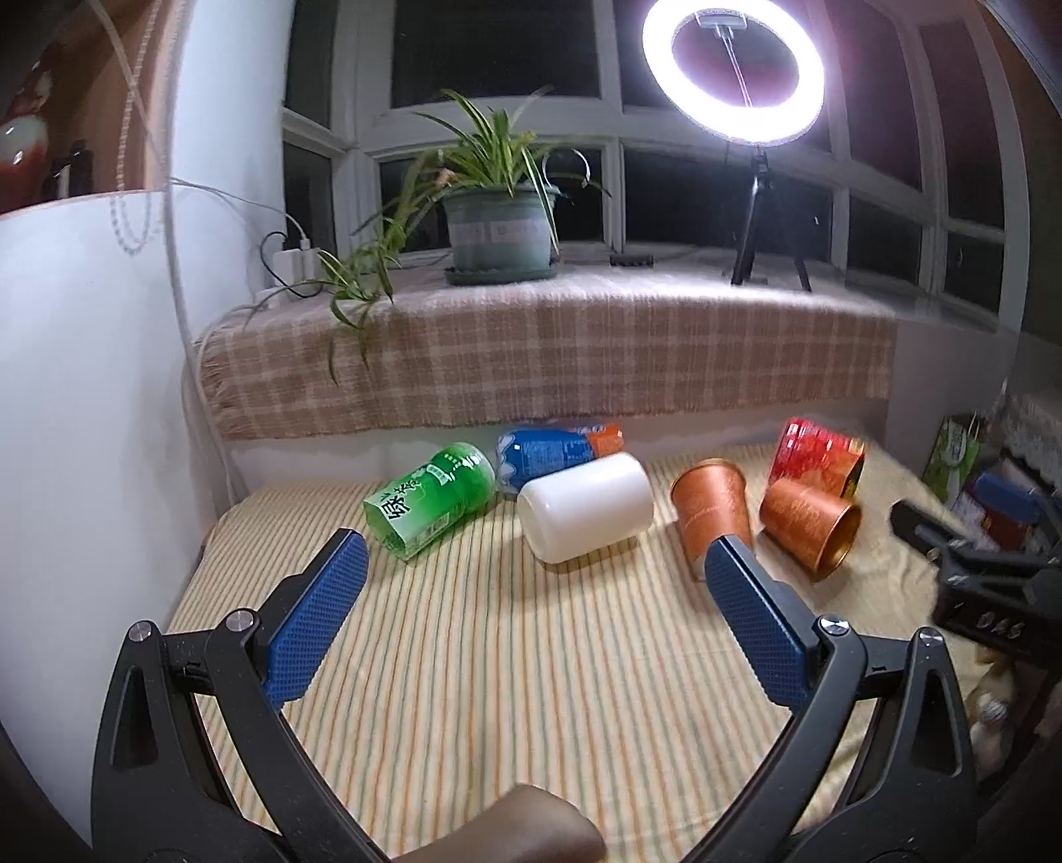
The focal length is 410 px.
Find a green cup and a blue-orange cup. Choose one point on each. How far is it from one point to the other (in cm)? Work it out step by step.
Green cup: at (432, 500), depth: about 32.5 cm
Blue-orange cup: at (557, 448), depth: about 37.8 cm
Gap across the image: about 11.3 cm
Depth gap = 37.8 - 32.5 = 5.3 cm
Straight-line distance = sqrt(gap across the image^2 + depth gap^2) = sqrt(11.3^2 + 5.3^2) = 12.5 cm
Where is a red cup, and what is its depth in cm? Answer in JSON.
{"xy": [820, 455], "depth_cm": 32.1}
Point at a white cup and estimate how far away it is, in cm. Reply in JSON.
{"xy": [585, 508], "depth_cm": 29.9}
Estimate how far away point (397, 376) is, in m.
0.39
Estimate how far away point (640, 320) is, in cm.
38.3
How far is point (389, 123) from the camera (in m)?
0.85
